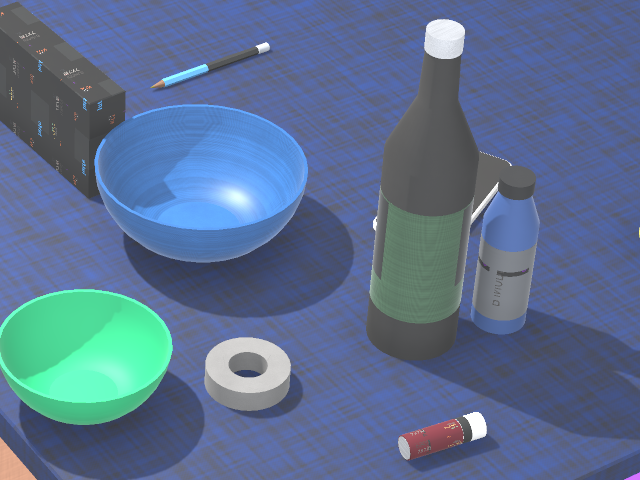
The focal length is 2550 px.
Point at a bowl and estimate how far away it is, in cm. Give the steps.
Pixel: (200, 180)
Endpoints: (97, 183), (305, 183)
Size in pixels = 305 - 97 = 208 px
Actual size ≈ 18.1 cm
Depth = focal length * actual size / size in pixels = 2550 * 18.1 / 208 = 221.9 cm
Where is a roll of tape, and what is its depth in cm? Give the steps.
Pixel: (244, 387)
Endpoints: (205, 371), (289, 376)
Size in pixels = sqrt((289 - 205)^2 + (376 - 371)^2) = 84 px
Actual size ≈ 6.8 cm
Depth = focal length * actual size / size in pixels = 2550 * 6.8 / 84 = 206.4 cm
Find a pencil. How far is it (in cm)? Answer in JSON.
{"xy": [212, 65], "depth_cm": 242.7}
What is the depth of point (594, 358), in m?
2.131
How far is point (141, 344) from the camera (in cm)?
206.5
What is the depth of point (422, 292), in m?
2.069
